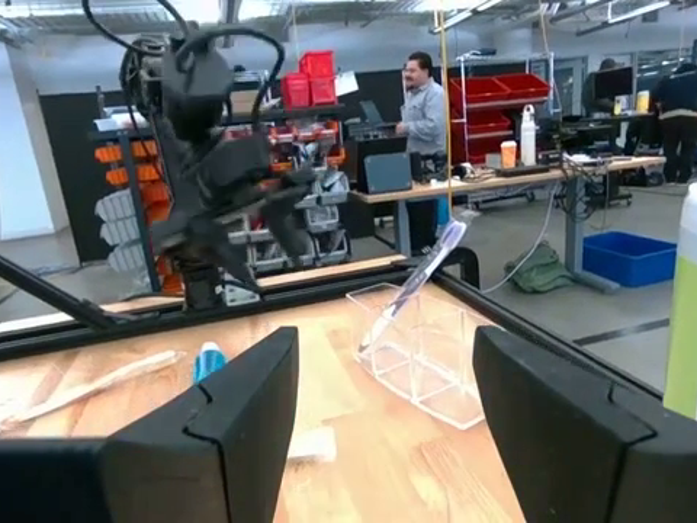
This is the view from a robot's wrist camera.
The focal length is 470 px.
**Question:** how far away is the point at (642,92) from the camera in this shot
**Answer:** about 4821 mm

**Question:** Work out how far the point at (577,231) is from the point at (379,305).
**Answer:** about 2718 mm

**Question:** How far into the scene is the point at (103,266), counting from the camera?
**Answer:** about 3825 mm

